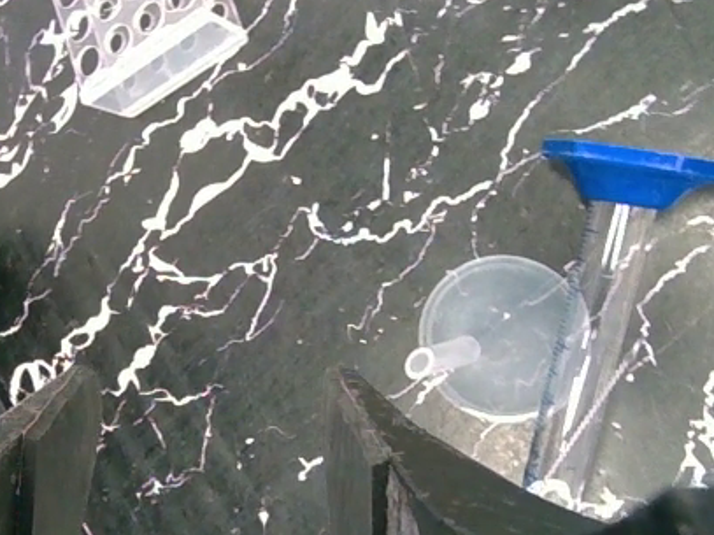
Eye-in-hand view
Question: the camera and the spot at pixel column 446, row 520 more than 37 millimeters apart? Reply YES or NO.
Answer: YES

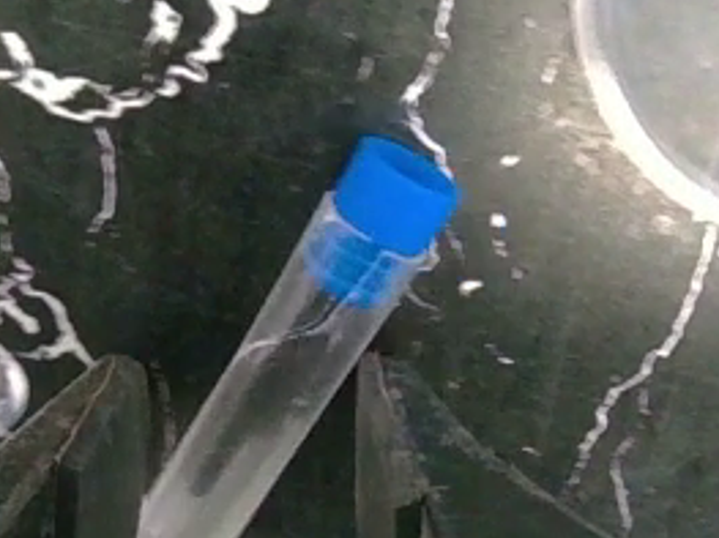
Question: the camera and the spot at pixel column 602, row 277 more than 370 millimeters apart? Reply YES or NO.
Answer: NO

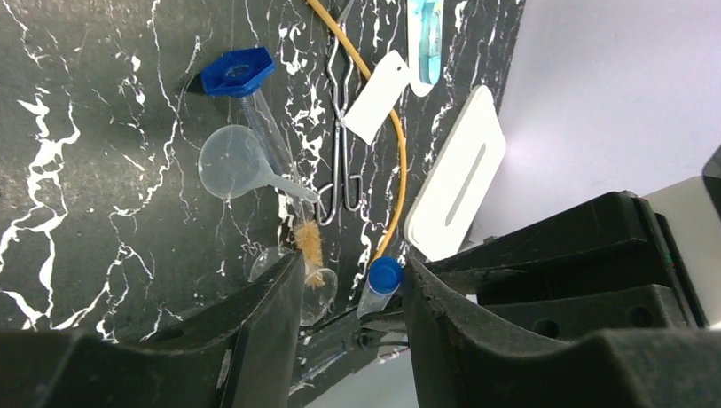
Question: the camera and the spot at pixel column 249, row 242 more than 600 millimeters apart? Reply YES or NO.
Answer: NO

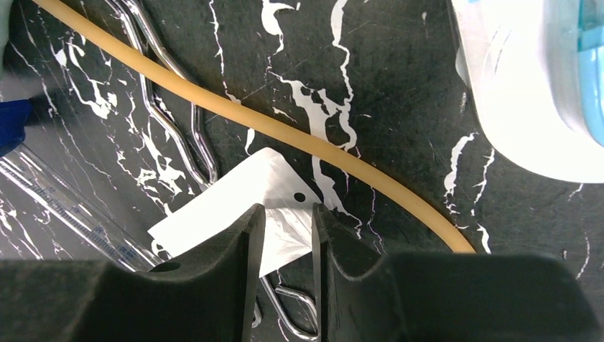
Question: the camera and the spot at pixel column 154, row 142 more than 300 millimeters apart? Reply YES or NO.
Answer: NO

